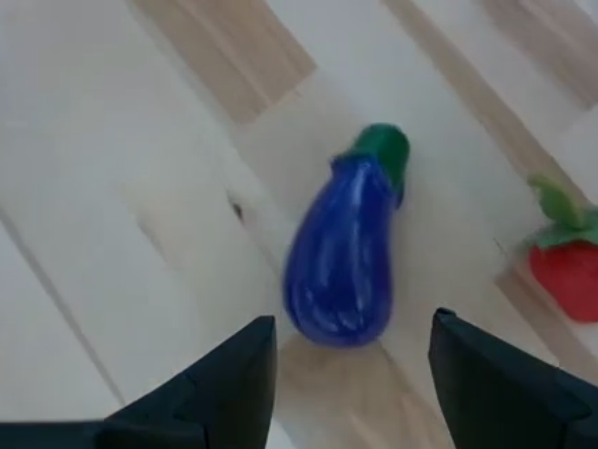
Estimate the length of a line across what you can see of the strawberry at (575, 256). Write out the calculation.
Actual span ≈ 3.0 cm
Edges: (556, 299), (597, 207)
Span in pixels = sqrt((597 - 556)^2 + (299 - 207)^2) = 101 px
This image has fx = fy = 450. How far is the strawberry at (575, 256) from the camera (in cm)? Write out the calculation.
Depth = focal length * actual span / span in pixels = 450 * 3.0 / 101 = 13.4 cm
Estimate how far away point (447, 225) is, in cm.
15.5
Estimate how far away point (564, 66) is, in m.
0.156
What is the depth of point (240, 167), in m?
0.165
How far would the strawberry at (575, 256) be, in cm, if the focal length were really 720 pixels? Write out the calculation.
Depth = focal length * actual span / span in pixels = 720 * 3.0 / 101 = 21.4 cm
